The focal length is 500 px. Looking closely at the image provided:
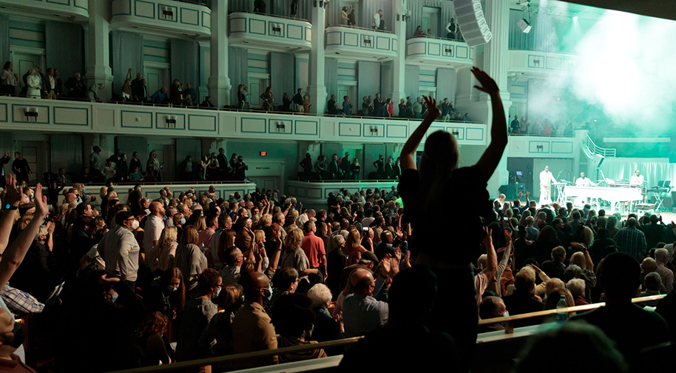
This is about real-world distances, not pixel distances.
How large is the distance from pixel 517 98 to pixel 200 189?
16.1 metres

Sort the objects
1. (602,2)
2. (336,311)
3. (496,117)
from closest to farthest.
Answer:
(496,117) → (602,2) → (336,311)

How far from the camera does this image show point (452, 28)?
2170 cm

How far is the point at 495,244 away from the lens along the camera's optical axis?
27.2 ft

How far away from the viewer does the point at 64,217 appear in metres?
8.47

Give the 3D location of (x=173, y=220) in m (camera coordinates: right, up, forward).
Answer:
(-2.64, -0.55, 7.98)

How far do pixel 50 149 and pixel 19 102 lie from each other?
276 cm

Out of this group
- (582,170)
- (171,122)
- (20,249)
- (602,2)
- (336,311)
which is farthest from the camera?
(582,170)

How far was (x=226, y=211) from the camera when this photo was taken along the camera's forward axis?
941 centimetres

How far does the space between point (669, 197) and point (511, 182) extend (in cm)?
593

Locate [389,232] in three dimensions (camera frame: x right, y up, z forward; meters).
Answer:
(0.68, -0.61, 6.60)

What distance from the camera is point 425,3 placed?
74.5 feet

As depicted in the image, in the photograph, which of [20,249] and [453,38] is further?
[453,38]

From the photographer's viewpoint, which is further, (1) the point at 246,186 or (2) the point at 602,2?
(1) the point at 246,186

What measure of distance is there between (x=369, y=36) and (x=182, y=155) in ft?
28.7

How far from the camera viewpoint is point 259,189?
2025 cm

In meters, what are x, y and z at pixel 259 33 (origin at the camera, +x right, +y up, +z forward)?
(-2.85, 5.57, 18.19)

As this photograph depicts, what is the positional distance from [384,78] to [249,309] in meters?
20.1

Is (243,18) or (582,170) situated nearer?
(243,18)

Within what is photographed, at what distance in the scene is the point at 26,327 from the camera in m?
4.43

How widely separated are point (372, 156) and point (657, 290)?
1769 cm

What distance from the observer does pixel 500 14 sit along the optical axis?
839 inches

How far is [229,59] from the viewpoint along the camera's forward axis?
1950 centimetres
